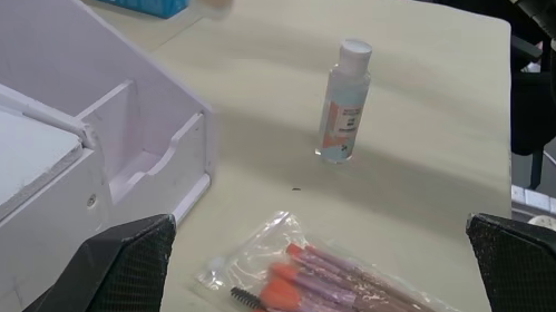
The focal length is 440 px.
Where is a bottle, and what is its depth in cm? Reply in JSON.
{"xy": [348, 83], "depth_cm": 33.0}
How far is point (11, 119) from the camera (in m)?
0.191
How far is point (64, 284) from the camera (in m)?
0.066
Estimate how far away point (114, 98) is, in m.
0.286
